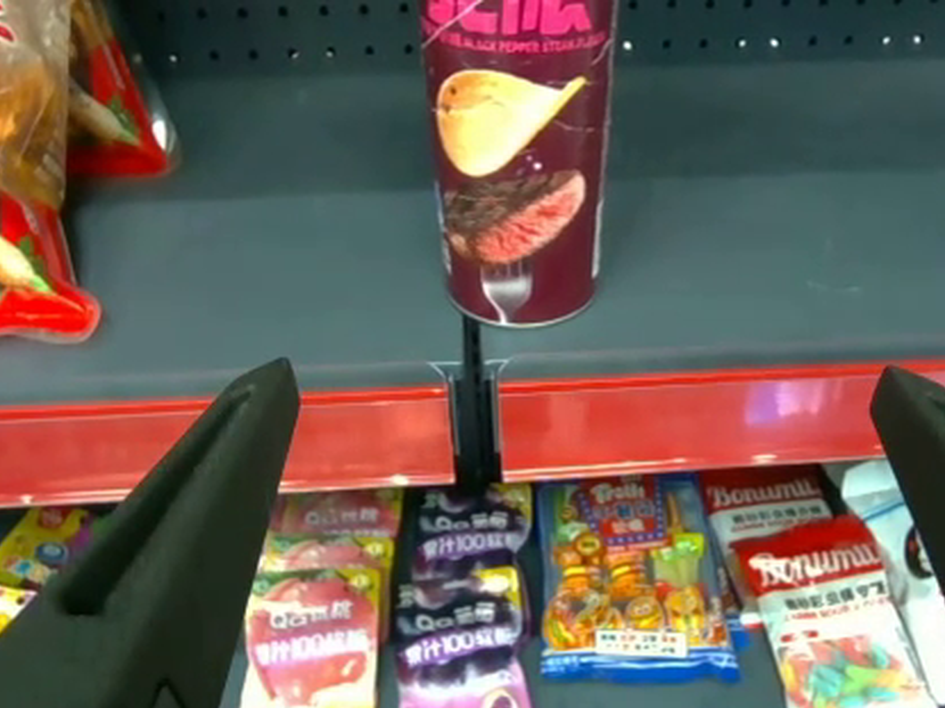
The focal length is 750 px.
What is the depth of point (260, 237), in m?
0.34
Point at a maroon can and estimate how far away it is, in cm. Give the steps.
Location: (518, 149)
Edge pixels: (436, 162), (602, 162)
Size in pixels = 602 - 436 = 166 px
Actual size ≈ 5.7 cm
Depth = focal length · actual size / size in pixels = 750 · 5.7 / 166 = 25.8 cm
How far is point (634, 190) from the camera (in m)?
0.37
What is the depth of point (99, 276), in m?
0.32
